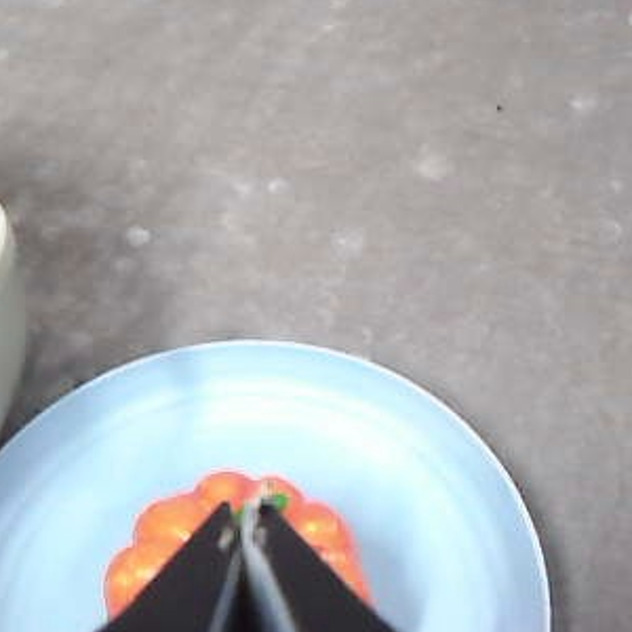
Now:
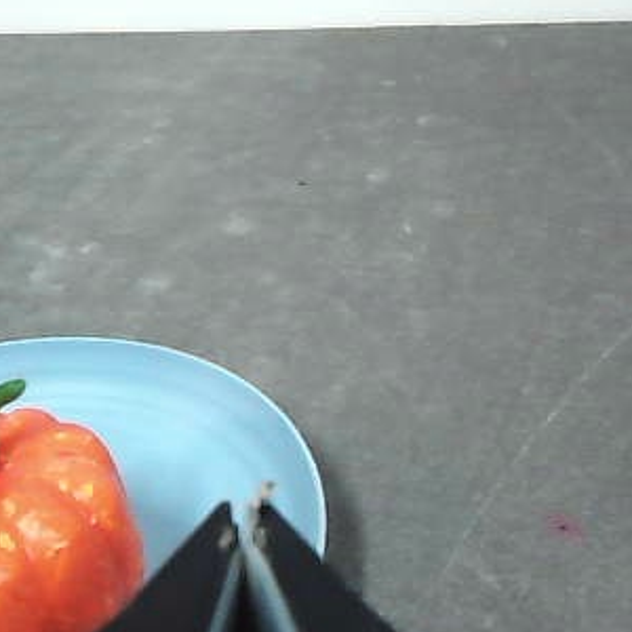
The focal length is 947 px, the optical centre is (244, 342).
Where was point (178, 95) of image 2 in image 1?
out of view
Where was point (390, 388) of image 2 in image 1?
[597, 408]
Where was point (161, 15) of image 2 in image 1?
out of view
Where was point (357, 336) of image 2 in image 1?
[562, 334]
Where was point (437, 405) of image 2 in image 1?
out of view
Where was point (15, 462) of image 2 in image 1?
hidden
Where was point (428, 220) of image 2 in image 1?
out of view
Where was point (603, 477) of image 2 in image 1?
out of view
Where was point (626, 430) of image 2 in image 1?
out of view
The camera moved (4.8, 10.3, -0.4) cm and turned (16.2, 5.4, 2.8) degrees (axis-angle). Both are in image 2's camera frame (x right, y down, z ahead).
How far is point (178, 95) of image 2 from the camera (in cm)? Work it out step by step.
In image 1: out of view, so can't triangulate
Depth by eye ≈ 64.7 cm
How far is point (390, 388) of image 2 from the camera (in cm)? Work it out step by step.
In image 1: (597, 408)
Lens distortion: small
Corrected for the turn = (597, 408) rotated by (-16.2, -5.4, -2.8) degrees = (525, 667)
Shift in y = 667 − 388 = 279 px
Pixels from centre = 667 − 342 = 325 px
Depth = (focal length × move down − pixels from centre × move ahead) ÷ shift = (947 × 10.3 − 325 × (-0.4)) ÷ 279 = (9754.1 − (-130)) ÷ 279 = 9884.1 ÷ 279 = 35.4 cm
